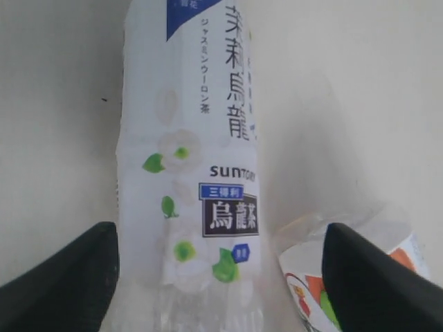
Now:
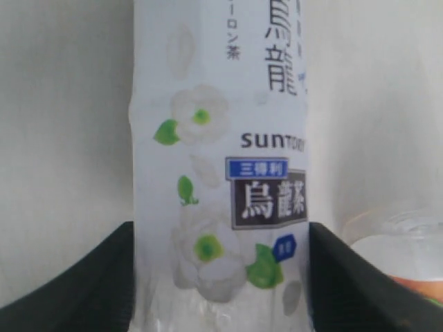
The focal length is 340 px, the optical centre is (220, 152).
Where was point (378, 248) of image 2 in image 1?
[303, 253]
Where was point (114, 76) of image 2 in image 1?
[55, 117]
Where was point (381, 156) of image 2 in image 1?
[309, 170]
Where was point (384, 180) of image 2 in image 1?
[313, 191]
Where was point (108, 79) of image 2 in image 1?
[49, 120]
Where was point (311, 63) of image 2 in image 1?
hidden
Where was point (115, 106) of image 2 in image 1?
[57, 144]
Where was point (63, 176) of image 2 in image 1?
[9, 212]
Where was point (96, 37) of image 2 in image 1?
[36, 83]
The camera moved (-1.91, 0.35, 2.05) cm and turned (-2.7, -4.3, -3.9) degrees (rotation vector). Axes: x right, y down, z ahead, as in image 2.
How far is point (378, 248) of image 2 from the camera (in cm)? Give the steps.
In image 1: (303, 253)
Lens distortion: small
Corrected for the turn = (303, 253) rotated by (2.7, 4.3, 3.9) degrees = (323, 244)
Disparity in x = 323 - 378 = -55 px
Pixels from centre = 323 - 220 = 103 px
Depth = (focal length * move right - pixels from centre * move ahead) / disparity = (340 * (-1.91) - 103 * 2.05) / (-55) = (-649.4 - 211.15) / (-55) = -860.55 / (-55) = 15.6 cm
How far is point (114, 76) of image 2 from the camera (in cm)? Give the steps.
In image 1: (55, 117)
Lens distortion: small
Corrected for the turn = (55, 117) rotated by (2.7, 4.3, 3.9) degrees = (88, 92)
Disparity in x = 88 - 114 = -26 px
Pixels from centre = 88 - 220 = -132 px
Depth = (focal length * move right - pixels from centre * move ahead) / disparity = (340 * (-1.91) - (-132) * 2.05) / (-26) = (-649.4 - (-270.6)) / (-26) = -378.8 / (-26) = 14.6 cm
